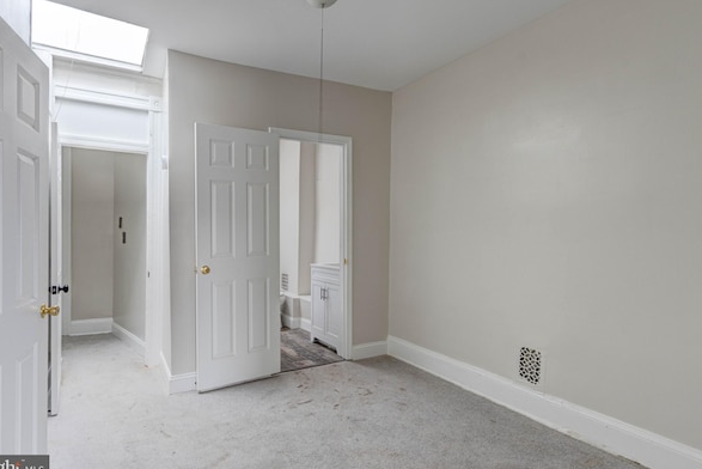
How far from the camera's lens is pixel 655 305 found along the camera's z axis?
2.20m

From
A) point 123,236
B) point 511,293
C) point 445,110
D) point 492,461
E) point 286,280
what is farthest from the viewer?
point 286,280

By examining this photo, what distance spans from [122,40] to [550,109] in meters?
3.36

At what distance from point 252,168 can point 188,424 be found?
195 centimetres

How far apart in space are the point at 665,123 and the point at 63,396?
4366mm

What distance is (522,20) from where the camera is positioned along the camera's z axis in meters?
2.75

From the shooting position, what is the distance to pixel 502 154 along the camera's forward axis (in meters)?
3.02

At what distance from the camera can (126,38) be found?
3298mm

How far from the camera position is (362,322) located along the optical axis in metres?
4.09

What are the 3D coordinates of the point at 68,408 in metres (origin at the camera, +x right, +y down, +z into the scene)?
(-2.00, 1.23, 2.88)

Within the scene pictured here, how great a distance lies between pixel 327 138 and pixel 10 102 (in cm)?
261

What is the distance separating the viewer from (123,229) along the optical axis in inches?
188

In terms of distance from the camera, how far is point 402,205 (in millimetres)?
4044

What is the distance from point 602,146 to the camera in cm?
242

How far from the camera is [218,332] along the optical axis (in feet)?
10.6

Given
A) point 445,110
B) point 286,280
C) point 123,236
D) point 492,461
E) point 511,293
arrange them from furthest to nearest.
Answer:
point 286,280 → point 123,236 → point 445,110 → point 511,293 → point 492,461

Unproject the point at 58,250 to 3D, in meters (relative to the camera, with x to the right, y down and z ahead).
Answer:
(-2.15, 0.12, 2.96)

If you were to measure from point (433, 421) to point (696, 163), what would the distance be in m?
2.12

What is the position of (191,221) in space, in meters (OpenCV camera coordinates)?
(-1.29, -0.10, 3.28)

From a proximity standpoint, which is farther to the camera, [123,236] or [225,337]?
[123,236]

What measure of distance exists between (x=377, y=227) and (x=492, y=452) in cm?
230

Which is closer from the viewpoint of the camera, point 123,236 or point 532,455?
point 532,455
